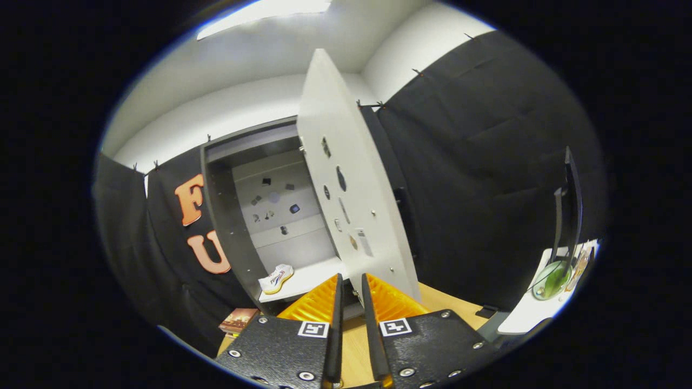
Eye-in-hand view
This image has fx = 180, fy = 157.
What depth does the camera see the shoe cabinet seen at 226,227 at?

0.459 meters

Find the depth of the spot at 471,196.

0.736 meters

Camera-to-spot at 308,179 range?

0.789 meters

The spot at 218,262 or the spot at 397,173, farther from camera?

the spot at 397,173

What is the direct line distance between the shoe cabinet seen at 226,227 and the spot at 397,173?

0.973 meters

distance the spot at 471,196 and the spot at 308,179

0.802 meters

Quick one: the spot at 273,259 or the spot at 444,237, which is farther out from the camera?

the spot at 444,237

